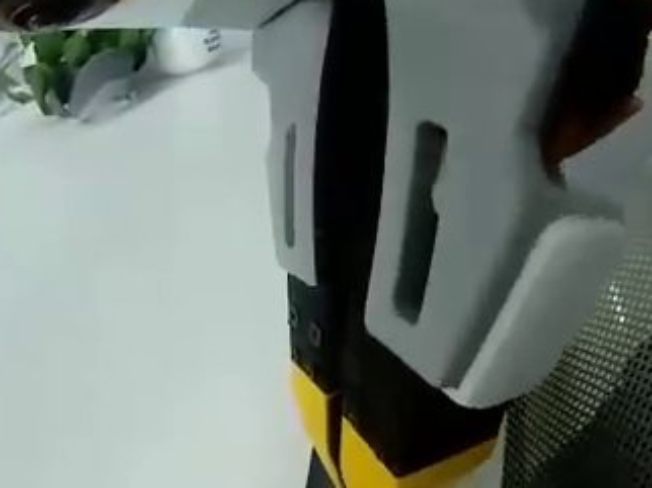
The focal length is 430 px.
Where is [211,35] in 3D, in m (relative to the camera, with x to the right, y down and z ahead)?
(-0.177, -0.333, 0.595)

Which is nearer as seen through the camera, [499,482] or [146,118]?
[499,482]

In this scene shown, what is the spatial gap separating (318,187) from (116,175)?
31.6 centimetres

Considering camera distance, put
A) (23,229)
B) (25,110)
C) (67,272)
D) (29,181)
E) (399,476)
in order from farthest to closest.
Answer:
(25,110), (29,181), (23,229), (67,272), (399,476)

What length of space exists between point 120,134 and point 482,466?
17.98 inches

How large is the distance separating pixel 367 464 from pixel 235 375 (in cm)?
9.9

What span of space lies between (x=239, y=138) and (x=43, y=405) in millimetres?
266

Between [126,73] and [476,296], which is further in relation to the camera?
[126,73]

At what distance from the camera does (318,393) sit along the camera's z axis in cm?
9.7

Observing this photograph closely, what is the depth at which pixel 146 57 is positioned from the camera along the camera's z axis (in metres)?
0.587

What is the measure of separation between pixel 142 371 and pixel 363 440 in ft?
0.425

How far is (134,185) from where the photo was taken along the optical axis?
0.317m

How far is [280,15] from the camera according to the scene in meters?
0.085

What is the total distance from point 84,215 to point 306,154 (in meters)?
0.274

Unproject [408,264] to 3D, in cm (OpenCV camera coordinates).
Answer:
(1.1, 0.3, 5.9)

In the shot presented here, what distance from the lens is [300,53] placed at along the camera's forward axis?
0.268ft

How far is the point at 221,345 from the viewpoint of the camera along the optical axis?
0.182 metres

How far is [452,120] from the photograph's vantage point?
0.146 ft

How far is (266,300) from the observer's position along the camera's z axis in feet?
0.663

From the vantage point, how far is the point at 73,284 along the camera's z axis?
0.745ft

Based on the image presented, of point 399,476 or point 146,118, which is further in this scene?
point 146,118

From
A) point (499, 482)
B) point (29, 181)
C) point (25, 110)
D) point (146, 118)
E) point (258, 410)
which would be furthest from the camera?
point (25, 110)

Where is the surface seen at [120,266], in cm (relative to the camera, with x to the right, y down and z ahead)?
(-12.2, 0.8, 23.5)
